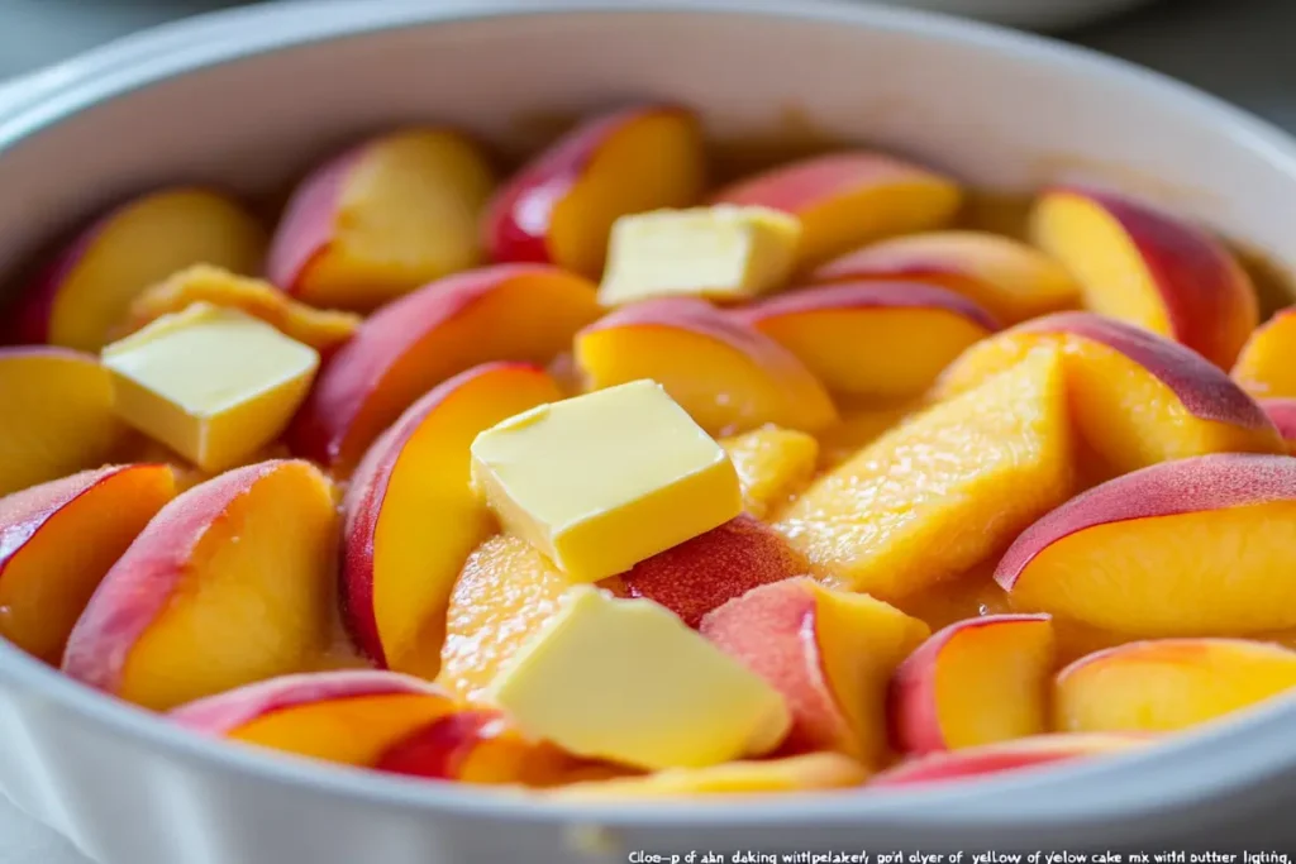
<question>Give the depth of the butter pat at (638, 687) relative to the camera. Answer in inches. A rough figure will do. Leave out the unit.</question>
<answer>11</answer>
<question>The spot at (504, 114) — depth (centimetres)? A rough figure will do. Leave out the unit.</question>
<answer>44</answer>
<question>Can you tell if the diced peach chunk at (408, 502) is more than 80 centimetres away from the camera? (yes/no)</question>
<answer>No.</answer>
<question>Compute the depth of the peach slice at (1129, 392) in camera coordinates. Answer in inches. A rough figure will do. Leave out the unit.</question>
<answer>14</answer>
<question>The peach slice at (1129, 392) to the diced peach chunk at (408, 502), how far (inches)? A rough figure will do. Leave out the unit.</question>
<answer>5</answer>
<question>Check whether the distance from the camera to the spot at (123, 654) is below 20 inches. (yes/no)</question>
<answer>Yes.</answer>
